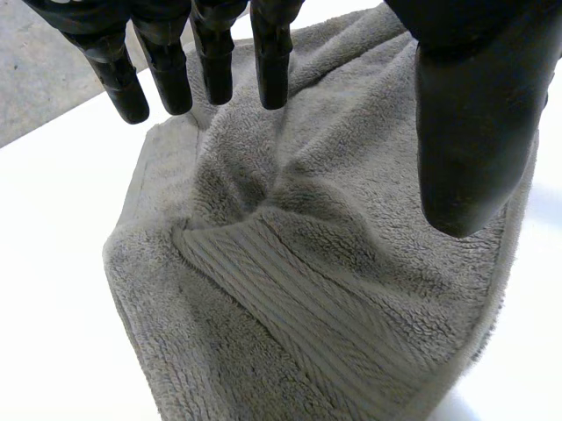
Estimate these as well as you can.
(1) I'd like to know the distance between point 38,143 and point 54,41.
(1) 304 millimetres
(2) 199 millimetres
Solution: 2
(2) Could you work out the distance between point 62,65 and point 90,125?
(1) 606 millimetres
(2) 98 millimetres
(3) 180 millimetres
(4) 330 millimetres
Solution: 3
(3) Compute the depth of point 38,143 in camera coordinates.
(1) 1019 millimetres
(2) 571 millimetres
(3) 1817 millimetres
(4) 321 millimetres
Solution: 2
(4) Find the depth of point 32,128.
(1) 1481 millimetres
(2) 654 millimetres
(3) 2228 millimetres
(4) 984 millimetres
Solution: 2
